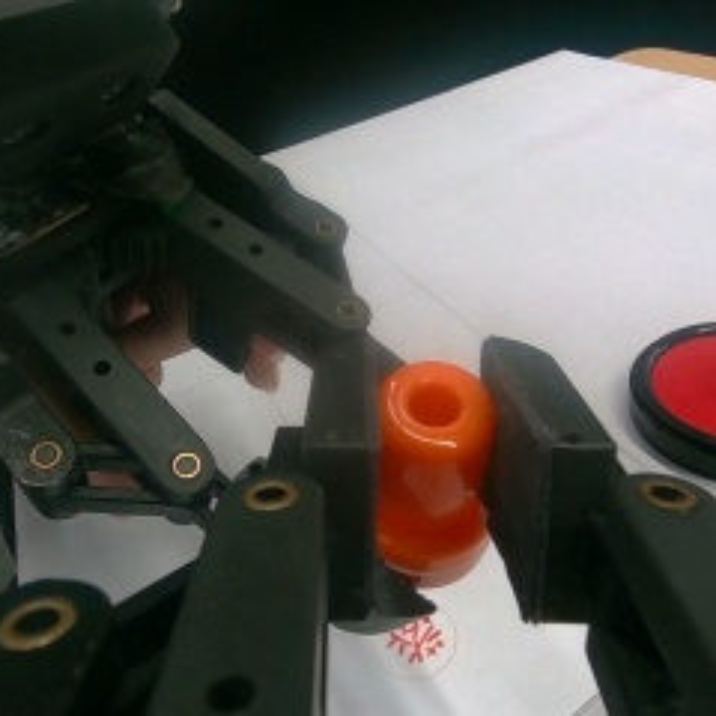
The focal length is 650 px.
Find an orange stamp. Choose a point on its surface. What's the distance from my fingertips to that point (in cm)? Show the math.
Where the fingertips would meet: pixel (423, 395), depth ≈ 11.2 cm
Orange stamp: pixel (431, 472), depth ≈ 8.2 cm
Ahead = object depth - fingertip depth = 8.2 - 11.2 = -3.0 cm
Right of the fingertips ≈ -0.1 cm
Down from the fingertips ≈ 0.8 cm
Straight-line distance = √(ahead² + right² + down²) = √((-3.0)² + (-0.1)² + 0.8²) = 3.1 cm
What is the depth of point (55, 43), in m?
0.094
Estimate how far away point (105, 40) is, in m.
0.098
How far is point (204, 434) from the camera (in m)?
0.265
